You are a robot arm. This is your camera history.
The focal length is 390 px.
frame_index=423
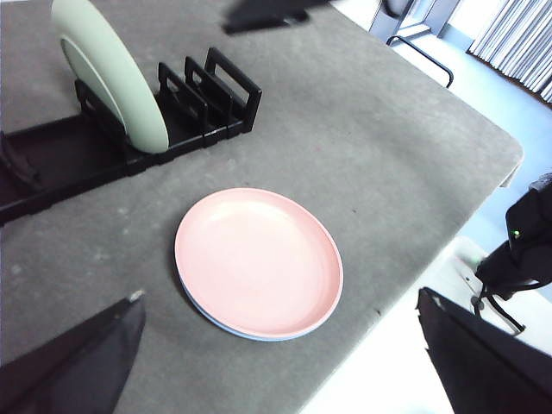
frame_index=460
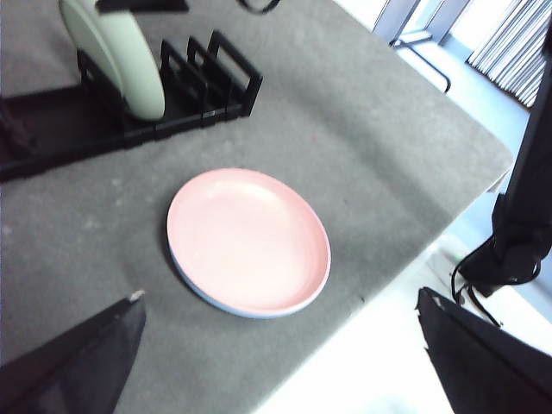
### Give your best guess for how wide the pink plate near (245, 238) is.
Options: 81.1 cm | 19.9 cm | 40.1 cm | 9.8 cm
19.9 cm

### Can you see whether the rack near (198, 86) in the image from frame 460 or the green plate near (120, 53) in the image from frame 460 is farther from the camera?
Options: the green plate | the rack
the rack

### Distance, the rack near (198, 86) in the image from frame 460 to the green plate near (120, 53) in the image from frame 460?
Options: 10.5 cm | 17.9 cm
17.9 cm

